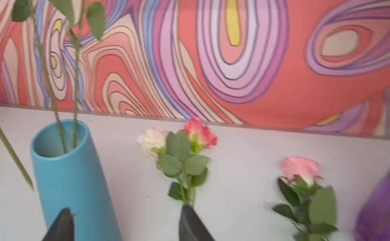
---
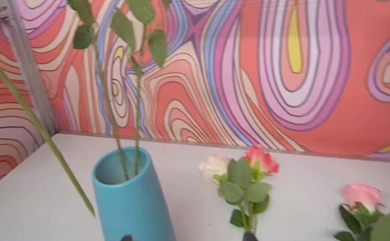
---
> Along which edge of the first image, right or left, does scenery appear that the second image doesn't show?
right
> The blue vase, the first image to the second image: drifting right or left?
right
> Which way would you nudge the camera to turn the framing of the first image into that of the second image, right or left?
left
